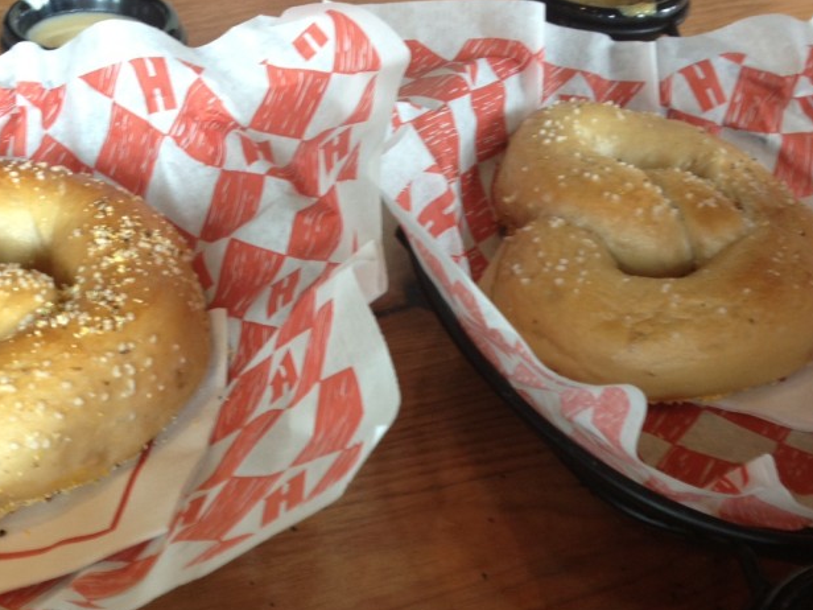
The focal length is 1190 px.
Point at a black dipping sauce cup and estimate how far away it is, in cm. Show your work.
Pixel: (87, 4)
Edges: (5, 12), (172, 7)
Size in the image = √((172 − 5)² + (12 − 7)²) = 167 px
True size ≈ 6.3 cm
Distance = focal length × true size ÷ size in the image = 1190 × 6.3 ÷ 167 = 44.9 cm
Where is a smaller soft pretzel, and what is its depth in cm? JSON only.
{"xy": [656, 256], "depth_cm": 37.6}
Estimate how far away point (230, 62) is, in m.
0.38
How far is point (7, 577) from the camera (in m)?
0.31
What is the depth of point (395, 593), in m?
0.33
